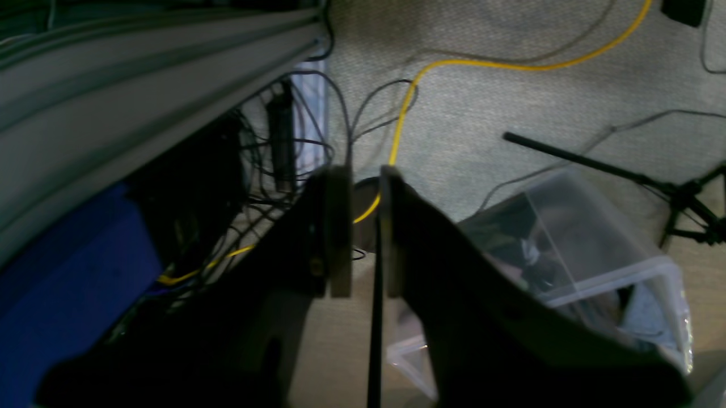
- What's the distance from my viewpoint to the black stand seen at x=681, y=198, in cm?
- approx. 65.6 cm
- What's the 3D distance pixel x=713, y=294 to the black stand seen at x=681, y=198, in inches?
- approx. 15.1 in
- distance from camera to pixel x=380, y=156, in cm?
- approx. 66.7 cm
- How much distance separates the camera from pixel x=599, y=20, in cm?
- approx. 50.2 cm
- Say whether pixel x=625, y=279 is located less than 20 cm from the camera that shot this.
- nope
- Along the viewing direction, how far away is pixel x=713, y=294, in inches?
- approx. 31.6 in
